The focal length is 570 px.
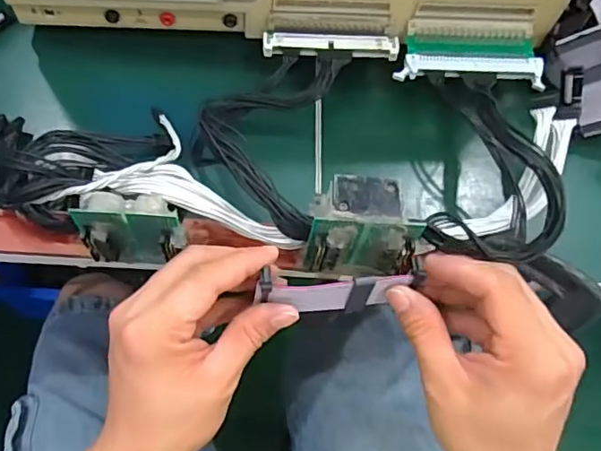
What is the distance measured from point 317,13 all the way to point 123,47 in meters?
0.18

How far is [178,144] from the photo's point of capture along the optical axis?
1.316 feet

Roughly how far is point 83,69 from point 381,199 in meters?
0.29

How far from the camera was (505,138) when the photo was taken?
1.272 ft

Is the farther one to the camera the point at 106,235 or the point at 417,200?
the point at 417,200

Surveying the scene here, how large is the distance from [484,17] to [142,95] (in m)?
0.28

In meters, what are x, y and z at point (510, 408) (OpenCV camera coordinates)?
(0.101, 0.088, 0.289)

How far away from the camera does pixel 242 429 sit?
1.08 meters

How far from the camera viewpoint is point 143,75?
495 mm

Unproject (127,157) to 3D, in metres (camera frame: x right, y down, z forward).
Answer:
(-0.126, -0.050, 0.404)

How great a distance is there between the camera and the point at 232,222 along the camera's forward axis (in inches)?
14.42

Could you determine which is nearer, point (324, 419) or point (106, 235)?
point (106, 235)

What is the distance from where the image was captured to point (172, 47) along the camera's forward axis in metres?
0.52

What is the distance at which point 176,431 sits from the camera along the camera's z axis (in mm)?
295

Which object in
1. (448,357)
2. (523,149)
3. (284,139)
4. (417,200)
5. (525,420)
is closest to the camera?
(525,420)

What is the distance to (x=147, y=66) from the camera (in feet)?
1.64

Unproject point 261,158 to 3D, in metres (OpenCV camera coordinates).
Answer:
(-0.032, -0.055, 0.467)

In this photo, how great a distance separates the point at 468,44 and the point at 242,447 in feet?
2.84

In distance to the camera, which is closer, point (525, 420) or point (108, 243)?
point (525, 420)

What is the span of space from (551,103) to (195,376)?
309mm

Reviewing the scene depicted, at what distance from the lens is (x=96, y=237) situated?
12.89 inches

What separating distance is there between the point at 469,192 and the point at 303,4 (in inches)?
11.09

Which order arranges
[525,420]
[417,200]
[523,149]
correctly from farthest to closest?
[417,200]
[523,149]
[525,420]
